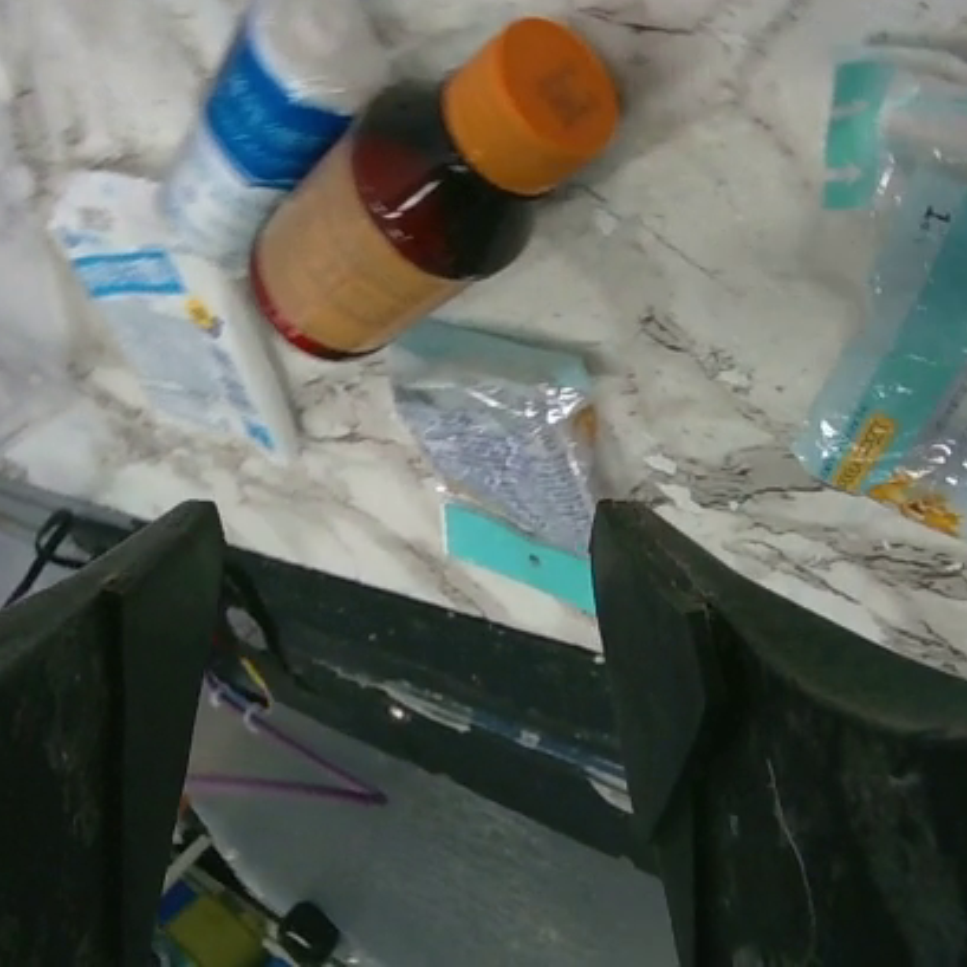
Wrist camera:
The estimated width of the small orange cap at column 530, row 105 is 3.1 cm.
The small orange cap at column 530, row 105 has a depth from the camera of 16.2 cm.
